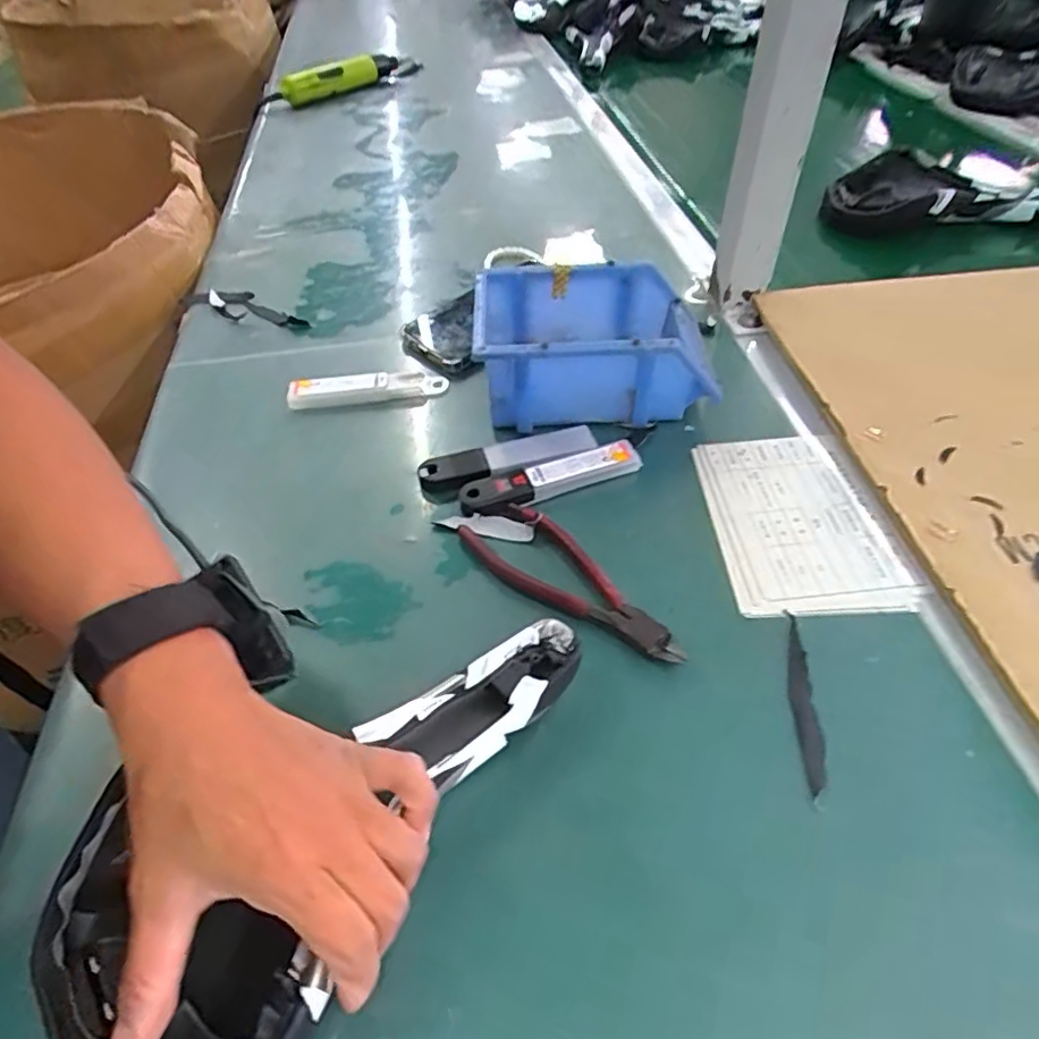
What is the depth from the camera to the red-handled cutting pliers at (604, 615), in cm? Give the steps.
Opposite edges: (500, 516), (684, 659)
Real span parallel to the image plane: about 14.2 cm
Span in pixels = sqrt((684 - 500)^2 + (659 - 516)^2) = 233 px
Focal length: about 650 px
Distance from the camera = focal length * real span / span in pixels = 650 * 14.2 / 233 = 39.6 cm
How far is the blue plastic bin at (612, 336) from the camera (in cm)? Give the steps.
Opposite edges: (472, 349), (705, 349)
Real span parallel to the image plane: about 18.1 cm
Span in pixels = 705 - 472 = 233 px
Distance from the camera = focal length * real span / span in pixels = 650 * 18.1 / 233 = 50.5 cm
